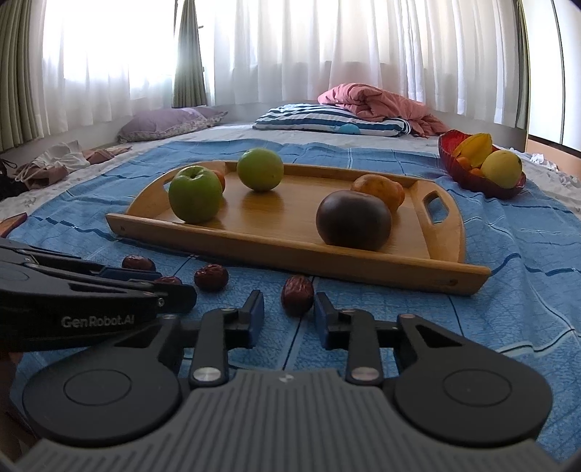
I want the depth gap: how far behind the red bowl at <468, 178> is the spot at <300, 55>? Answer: 102 centimeters
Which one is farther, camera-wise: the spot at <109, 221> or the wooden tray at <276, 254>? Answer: the spot at <109, 221>
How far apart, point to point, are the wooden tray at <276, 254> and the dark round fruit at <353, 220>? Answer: 6 centimeters
